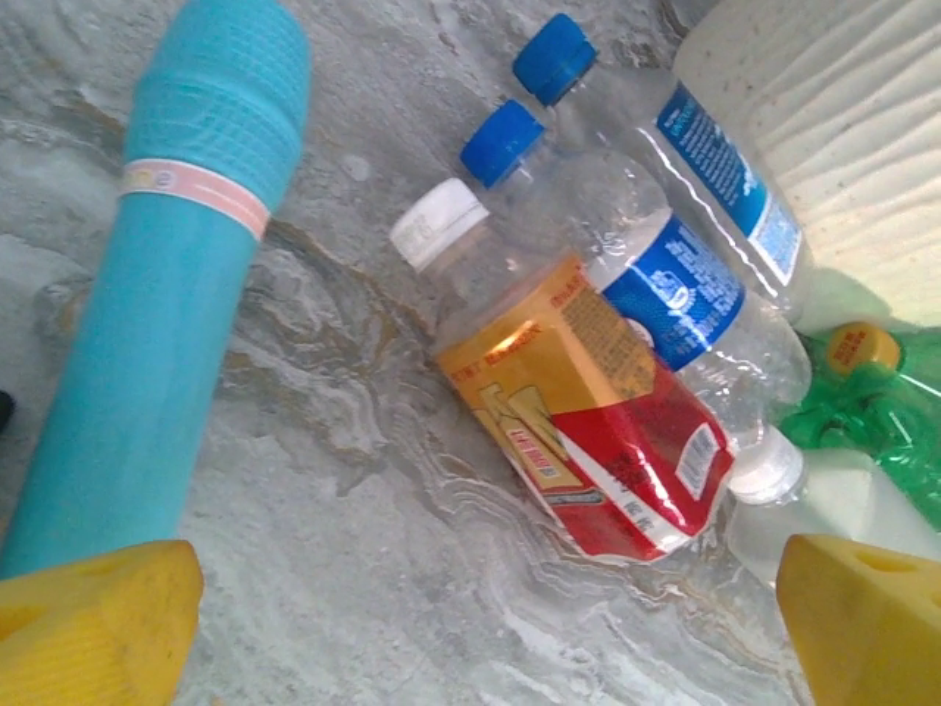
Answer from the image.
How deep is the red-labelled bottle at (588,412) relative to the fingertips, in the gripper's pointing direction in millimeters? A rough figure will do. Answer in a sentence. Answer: I'd say 74 millimetres.
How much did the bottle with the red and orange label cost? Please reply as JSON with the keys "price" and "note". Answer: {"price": null, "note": "The photo doesn't show what the bottle cost, so I can't tell."}
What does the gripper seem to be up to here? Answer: It seems to be approaching a group of plastic bottles, perhaps to pick one up, though it isn't holding anything yet.
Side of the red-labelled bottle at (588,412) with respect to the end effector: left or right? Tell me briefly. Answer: Right, that's it.
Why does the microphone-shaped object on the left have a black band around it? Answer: The band around the microphone-shaped object is actually pink, not black.
